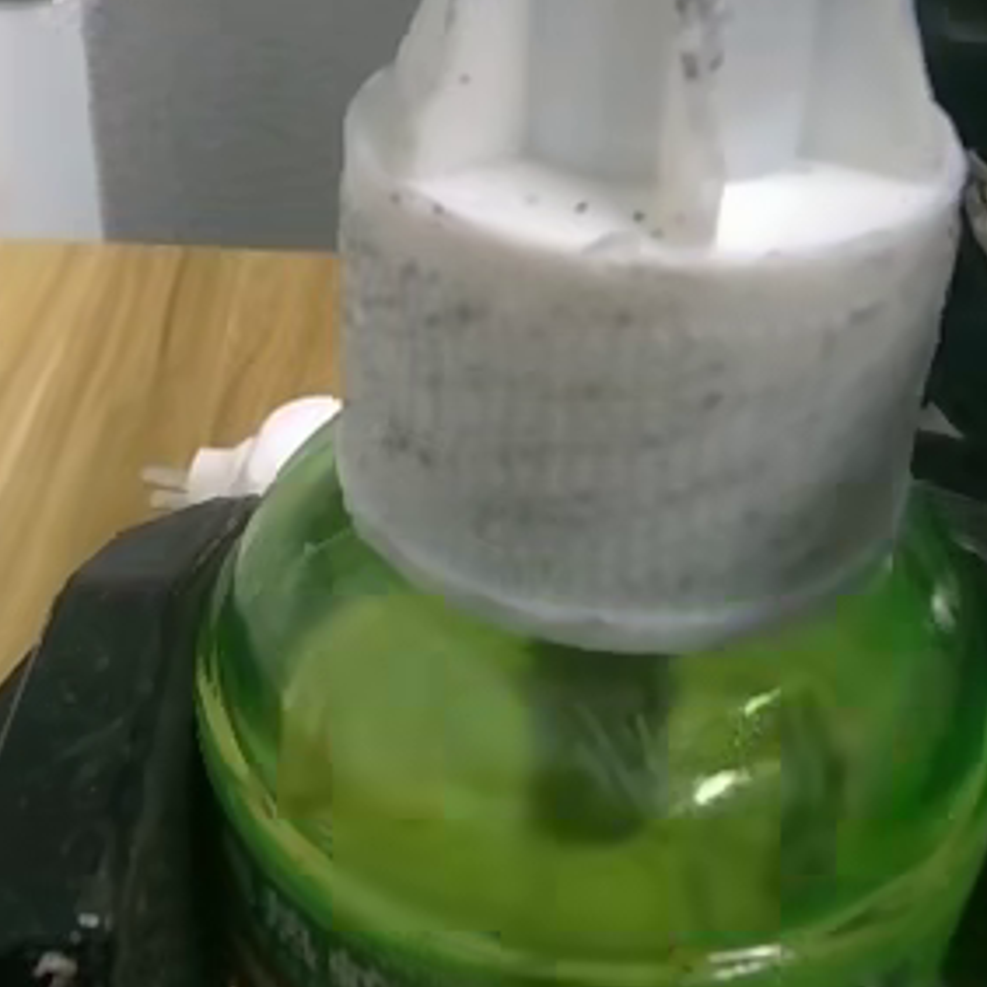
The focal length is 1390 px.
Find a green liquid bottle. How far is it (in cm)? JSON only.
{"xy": [596, 918], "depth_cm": 5.8}
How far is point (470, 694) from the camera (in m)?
0.060
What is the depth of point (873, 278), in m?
0.053
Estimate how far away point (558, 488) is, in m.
0.055
